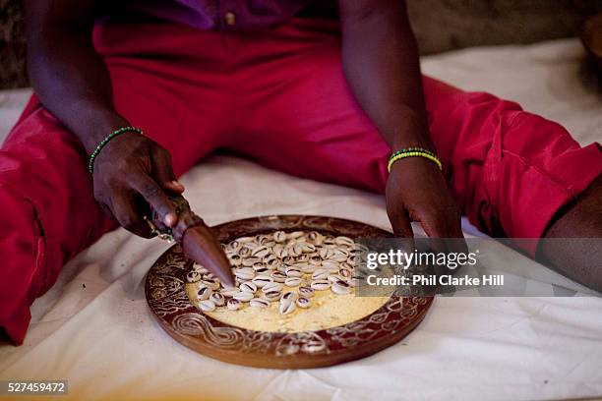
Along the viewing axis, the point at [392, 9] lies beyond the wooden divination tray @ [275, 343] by 41 cm.
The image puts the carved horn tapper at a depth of 144 cm.
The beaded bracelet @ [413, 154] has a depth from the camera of 163 cm.
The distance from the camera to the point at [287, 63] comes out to 198 cm.
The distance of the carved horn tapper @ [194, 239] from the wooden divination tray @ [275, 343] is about 17 cm.
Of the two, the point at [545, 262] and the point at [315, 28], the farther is the point at [315, 28].
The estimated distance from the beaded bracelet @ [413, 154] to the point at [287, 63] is 44 cm.
